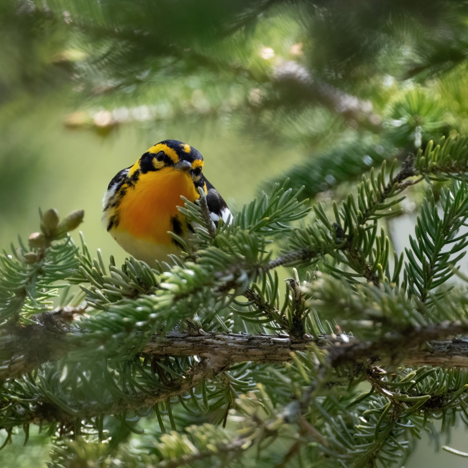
Question: Depth-wise, the blackburnian warbler at column 158, row 201 or the surface at column 384, row 388: which comes first?
Answer: The surface at column 384, row 388

Question: Find the depth of the surface at column 153, row 116.
Answer: 34.2 centimeters

Question: Which is farther out, the surface at column 367, row 10 or the surface at column 366, row 340?
Answer: The surface at column 367, row 10

Question: Find the real distance, not the image one, between the surface at column 384, row 388 and the blackburnian warbler at column 158, row 201.
Answer: 11.5 centimeters

Question: distance from the surface at column 153, row 116 to the surface at column 367, row 10?
Answer: 15.1 centimeters

